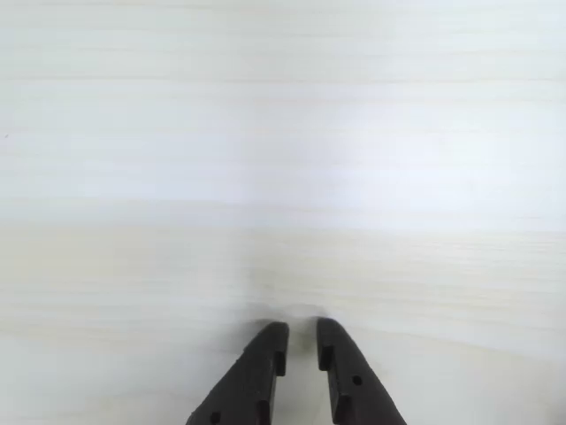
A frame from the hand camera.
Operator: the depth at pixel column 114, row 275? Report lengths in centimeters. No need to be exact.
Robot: Approximately 13cm
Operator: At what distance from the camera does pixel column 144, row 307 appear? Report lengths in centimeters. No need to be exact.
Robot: Approximately 13cm
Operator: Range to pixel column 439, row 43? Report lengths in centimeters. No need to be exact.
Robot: Approximately 12cm
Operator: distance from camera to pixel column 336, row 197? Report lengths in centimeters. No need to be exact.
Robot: Approximately 12cm
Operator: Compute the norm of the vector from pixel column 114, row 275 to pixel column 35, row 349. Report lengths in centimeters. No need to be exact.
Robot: Approximately 5cm
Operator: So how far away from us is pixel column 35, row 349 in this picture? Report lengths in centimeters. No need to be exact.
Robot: Approximately 13cm
